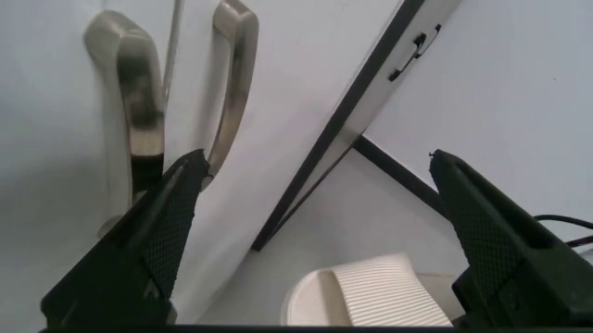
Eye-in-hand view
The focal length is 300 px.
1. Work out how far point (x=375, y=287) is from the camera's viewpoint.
~27.3 centimetres
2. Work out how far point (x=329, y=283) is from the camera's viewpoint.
~28.0 centimetres
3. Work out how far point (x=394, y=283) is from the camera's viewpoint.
~28.1 centimetres
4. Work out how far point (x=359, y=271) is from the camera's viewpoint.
~28.3 centimetres
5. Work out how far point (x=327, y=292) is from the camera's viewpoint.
~27.8 centimetres
